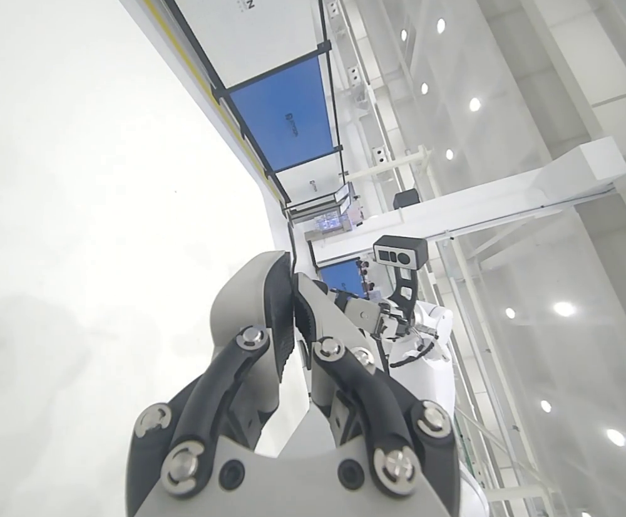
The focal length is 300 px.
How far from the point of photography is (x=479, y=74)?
451.6cm

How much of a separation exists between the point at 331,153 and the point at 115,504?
349.1cm

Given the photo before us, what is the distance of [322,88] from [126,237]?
2702 mm

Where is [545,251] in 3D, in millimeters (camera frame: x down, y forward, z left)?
(-92, 4254, -3300)

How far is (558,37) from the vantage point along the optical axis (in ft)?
11.30

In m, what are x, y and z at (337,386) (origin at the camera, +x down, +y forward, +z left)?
(0.037, 0.080, -0.007)

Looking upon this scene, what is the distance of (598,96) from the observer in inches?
130.45

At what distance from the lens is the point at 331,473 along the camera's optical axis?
0.06 meters

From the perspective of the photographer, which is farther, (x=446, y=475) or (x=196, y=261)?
(x=196, y=261)

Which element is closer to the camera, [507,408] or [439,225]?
[439,225]

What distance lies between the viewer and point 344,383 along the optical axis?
0.253ft

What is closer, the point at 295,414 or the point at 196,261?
the point at 196,261

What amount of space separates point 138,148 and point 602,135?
4653 millimetres

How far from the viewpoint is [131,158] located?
26.8cm

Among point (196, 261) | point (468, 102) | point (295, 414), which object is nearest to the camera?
point (196, 261)

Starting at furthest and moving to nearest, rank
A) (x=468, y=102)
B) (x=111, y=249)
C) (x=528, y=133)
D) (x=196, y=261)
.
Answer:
1. (x=468, y=102)
2. (x=528, y=133)
3. (x=196, y=261)
4. (x=111, y=249)

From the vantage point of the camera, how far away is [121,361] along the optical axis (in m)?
0.19

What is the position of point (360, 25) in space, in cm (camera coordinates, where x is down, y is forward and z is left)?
(-473.5, 605.1, -95.0)

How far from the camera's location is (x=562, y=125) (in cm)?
381.0

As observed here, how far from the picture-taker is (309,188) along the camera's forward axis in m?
3.92

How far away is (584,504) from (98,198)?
6.48 meters

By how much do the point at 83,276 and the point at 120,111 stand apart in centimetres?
18.3

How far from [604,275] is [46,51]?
493.8 cm
